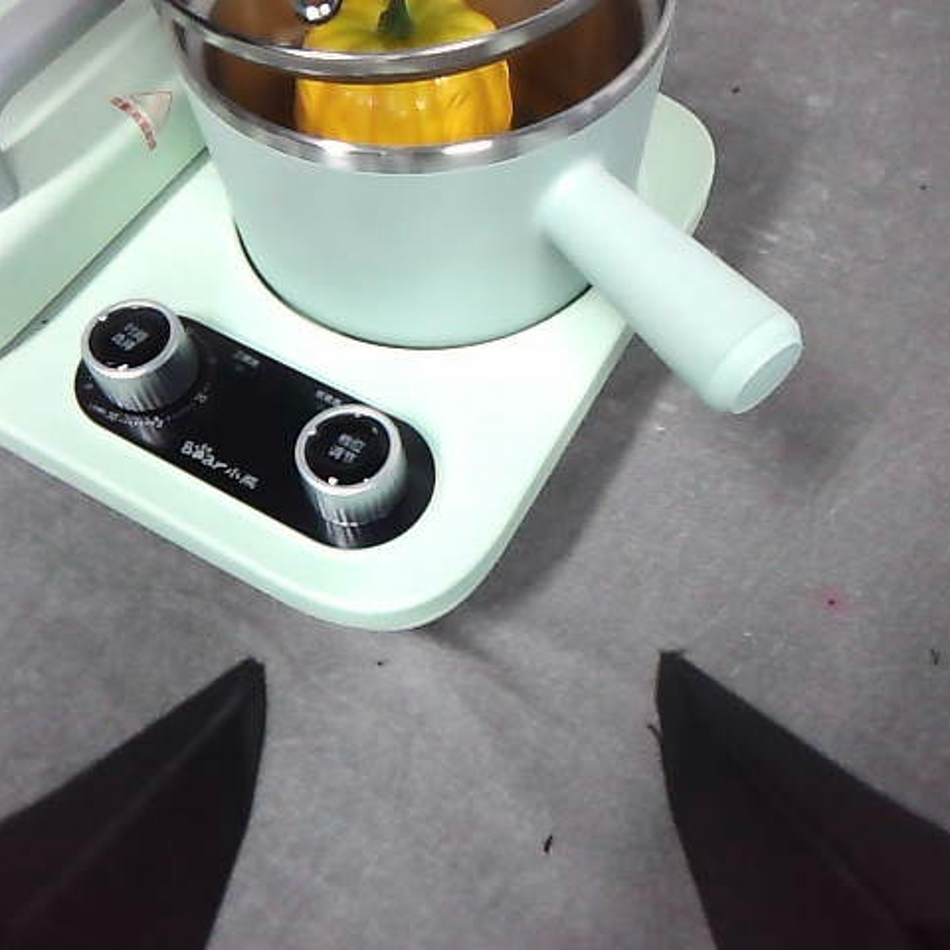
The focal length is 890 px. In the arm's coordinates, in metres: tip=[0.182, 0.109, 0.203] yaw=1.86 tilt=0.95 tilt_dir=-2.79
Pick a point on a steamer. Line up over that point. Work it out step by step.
Steamer: pixel (422, 228)
Where the gripper would land: (507, 891)
Offset right in the image ~ -0.016 m
Offset up in the image ~ 0.159 m
Image right, in the arm's axes = (cos(yaw), sin(yaw)) = (cos(1.86), sin(1.86)) = (-0.285, 0.958)
Image up, in the arm's axes = (-sin(yaw), cos(yaw)) = (-0.958, -0.285)
Move = offset right * image right + offset up * image up = -0.016 * (-0.285, 0.958) + 0.159 * (-0.958, -0.285) = (-0.148, -0.061) m
Goal = tip + move = (0.182, 0.109) + (-0.148, -0.061) = (0.034, 0.048) m
Length of the move = sqrt((-0.148)**2 + (-0.061)**2) = 0.160 m
Lined up to begin with (within 0.02 m)? 0.160 >= 0.02, so no
